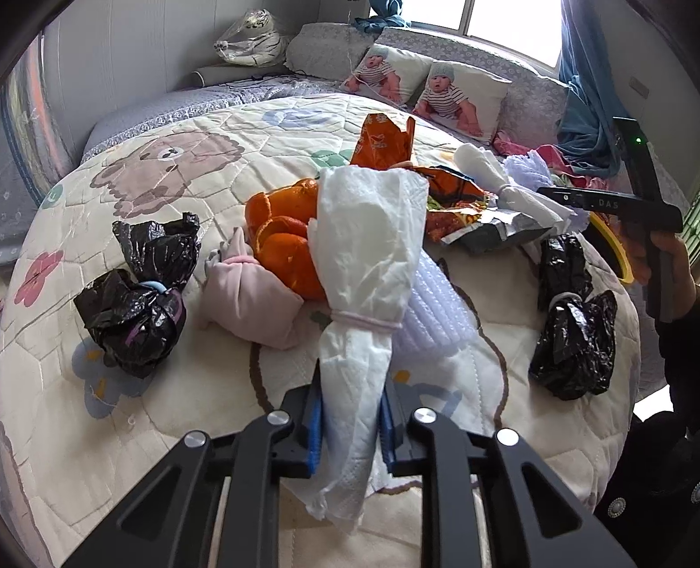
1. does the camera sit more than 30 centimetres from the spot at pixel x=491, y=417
No.
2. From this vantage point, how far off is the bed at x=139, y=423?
9.8 centimetres.
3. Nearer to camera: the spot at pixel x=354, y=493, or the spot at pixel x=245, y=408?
The spot at pixel x=354, y=493.
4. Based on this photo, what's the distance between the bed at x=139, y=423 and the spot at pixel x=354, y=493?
11.5 centimetres.
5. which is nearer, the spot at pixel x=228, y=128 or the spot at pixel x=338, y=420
The spot at pixel x=338, y=420.
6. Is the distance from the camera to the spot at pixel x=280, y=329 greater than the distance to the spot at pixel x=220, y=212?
No.
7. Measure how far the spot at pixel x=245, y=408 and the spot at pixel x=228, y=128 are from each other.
39.6 centimetres.
